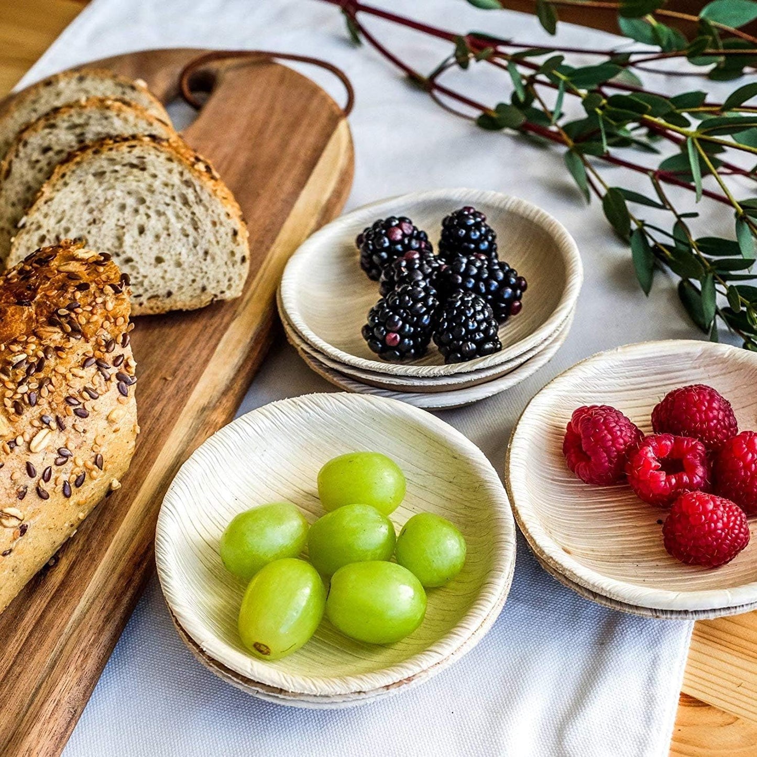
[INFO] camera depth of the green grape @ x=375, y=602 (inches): 12.7
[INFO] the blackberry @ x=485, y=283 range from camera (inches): 16.1
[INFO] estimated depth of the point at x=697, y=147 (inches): 16.5
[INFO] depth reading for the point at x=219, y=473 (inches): 14.6
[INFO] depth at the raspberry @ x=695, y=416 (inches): 14.3
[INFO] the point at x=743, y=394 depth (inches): 15.0
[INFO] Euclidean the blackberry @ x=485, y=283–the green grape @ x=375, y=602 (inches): 5.1
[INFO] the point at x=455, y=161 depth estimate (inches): 20.0
